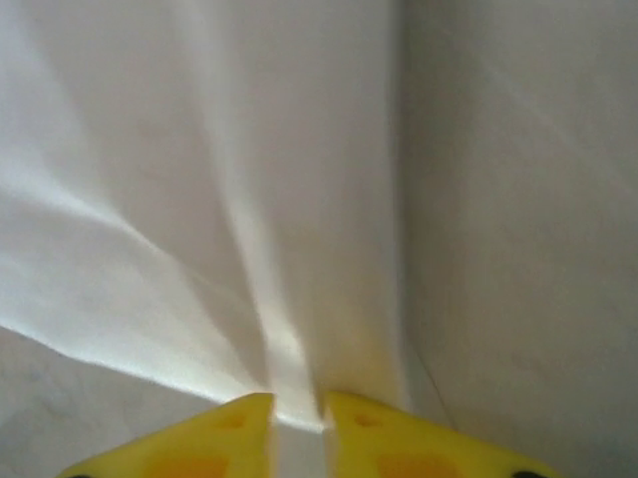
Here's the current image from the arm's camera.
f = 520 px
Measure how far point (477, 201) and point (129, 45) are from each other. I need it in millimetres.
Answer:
Around 78 mm.
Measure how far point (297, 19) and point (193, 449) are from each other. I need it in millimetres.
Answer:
Around 66 mm.
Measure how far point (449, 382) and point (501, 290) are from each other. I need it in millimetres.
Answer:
Around 19 mm.
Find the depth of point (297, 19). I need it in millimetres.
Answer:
82 mm, roughly.
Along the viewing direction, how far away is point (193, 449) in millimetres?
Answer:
71 mm, roughly.
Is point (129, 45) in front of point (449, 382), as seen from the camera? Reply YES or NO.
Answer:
NO.
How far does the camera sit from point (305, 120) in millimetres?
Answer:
It's 87 mm away.
